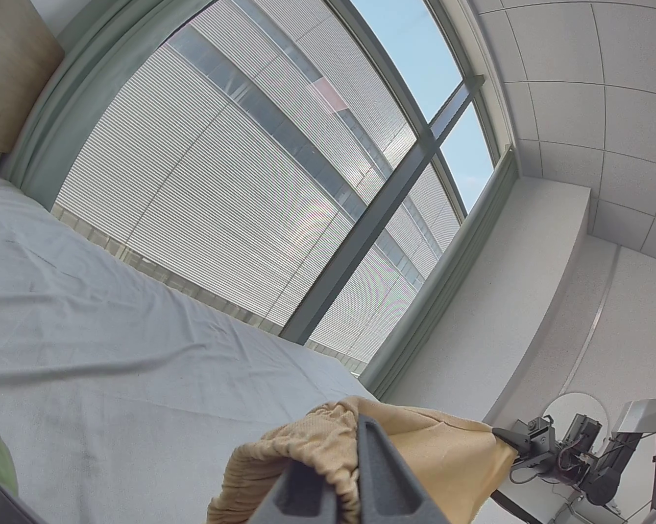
Question: How much distance separates the camera from point column 453, row 266?
Answer: roughly 1.96 m

Question: Point column 392, row 367 is how far from the camera?
Answer: roughly 1.86 m

Question: Is it point column 199, row 163 or point column 224, row 455 that's farther from the camera?
Answer: point column 199, row 163

Question: What's the distance to point column 391, row 363 from the camera position?
Answer: roughly 1.84 m

Question: Guess how far point column 354, row 138 is from the lens.
Answer: roughly 1.42 m

Question: In this image, is point column 373, row 146 over 0.63 m away from the camera? True or false?
Answer: true

